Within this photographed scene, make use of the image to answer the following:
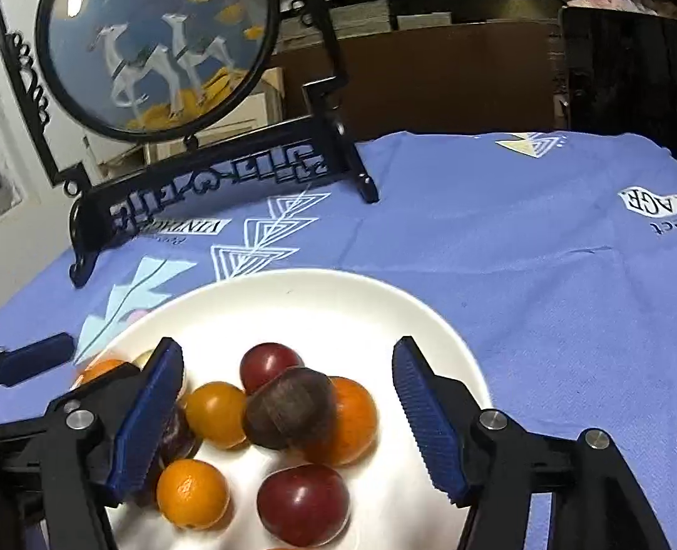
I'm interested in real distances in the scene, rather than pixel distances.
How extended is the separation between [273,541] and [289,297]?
168 millimetres

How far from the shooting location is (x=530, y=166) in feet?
1.348

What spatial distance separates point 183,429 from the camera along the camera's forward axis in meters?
0.191

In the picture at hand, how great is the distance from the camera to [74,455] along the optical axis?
5.7 cm

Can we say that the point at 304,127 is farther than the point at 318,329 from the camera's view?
Yes

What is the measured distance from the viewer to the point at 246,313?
0.908 feet

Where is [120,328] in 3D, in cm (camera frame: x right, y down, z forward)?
(-19.9, 5.3, 31.3)

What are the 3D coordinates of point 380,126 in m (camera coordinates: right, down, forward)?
(0.134, -0.444, 1.104)

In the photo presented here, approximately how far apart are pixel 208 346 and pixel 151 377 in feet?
0.594

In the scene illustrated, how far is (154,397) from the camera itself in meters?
0.087

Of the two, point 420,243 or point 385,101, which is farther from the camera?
point 385,101

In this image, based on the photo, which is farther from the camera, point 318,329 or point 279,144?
point 279,144

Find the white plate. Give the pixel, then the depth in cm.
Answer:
(448, 351), 20.1 cm

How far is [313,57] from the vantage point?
103.9cm

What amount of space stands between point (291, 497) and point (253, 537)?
0.047 meters

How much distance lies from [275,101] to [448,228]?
3.087 ft

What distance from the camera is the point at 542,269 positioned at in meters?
0.271

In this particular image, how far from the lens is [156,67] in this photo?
1.178 feet
